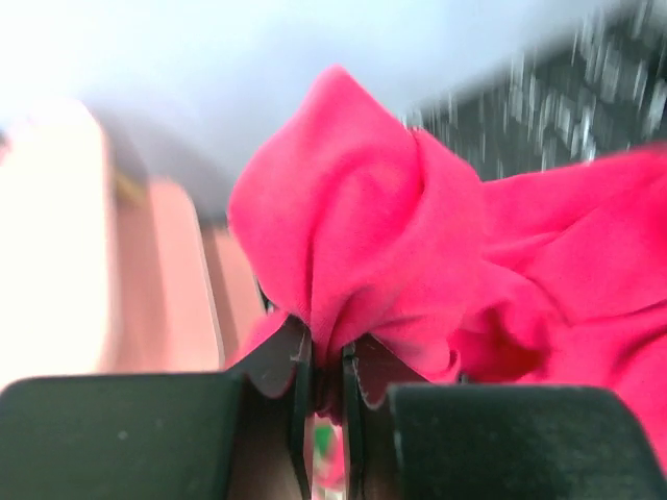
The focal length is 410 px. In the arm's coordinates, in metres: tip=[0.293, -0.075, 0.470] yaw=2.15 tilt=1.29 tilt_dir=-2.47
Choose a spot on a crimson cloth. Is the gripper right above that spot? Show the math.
Crimson cloth: pixel (357, 234)
Where the gripper would land: (329, 306)
Error right in the picture ~ 0.023 m
Error up in the picture ~ 0.005 m
Picture right, in the arm's axes = (cos(yaw), sin(yaw)) = (cos(2.15), sin(2.15)) = (-0.547, 0.837)
Picture up, in the arm's axes = (-sin(yaw), cos(yaw)) = (-0.837, -0.547)
Move = error right * picture right + error up * picture up = 0.023 * (-0.547, 0.837) + 0.005 * (-0.837, -0.547) = (-0.017, 0.017) m
Goal = tip + move = (0.293, -0.075) + (-0.017, 0.017) = (0.276, -0.058) m
Length of the move = sqrt((-0.017)**2 + 0.017**2) = 0.024 m
Lined up (within 0.02 m)? 0.024 >= 0.02, so no
